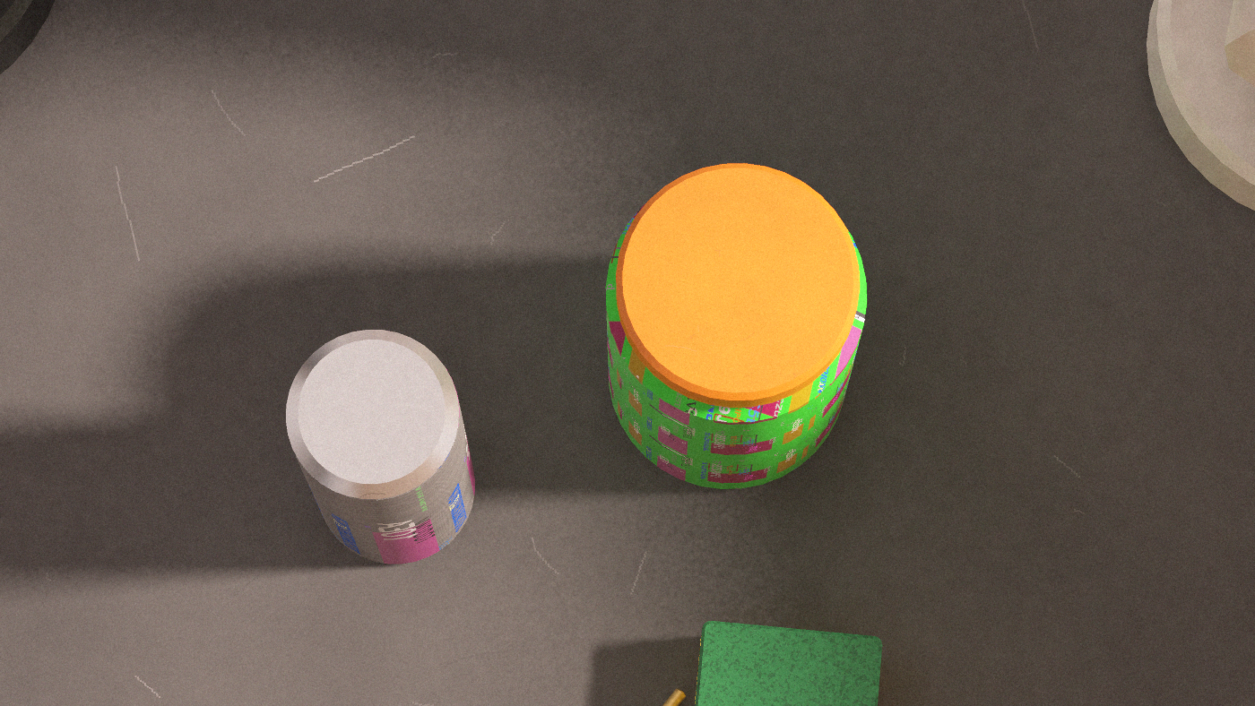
point-to-point distance the can seen at (x=382, y=445)–the jar seen at (x=732, y=324):
0.11 metres
pixel (x=345, y=500) range from camera:
1.23 metres
range pixel (x=742, y=445) to pixel (x=345, y=500):
0.13 metres
lens-to-jar seen at (x=732, y=324) distance:
1.22 metres
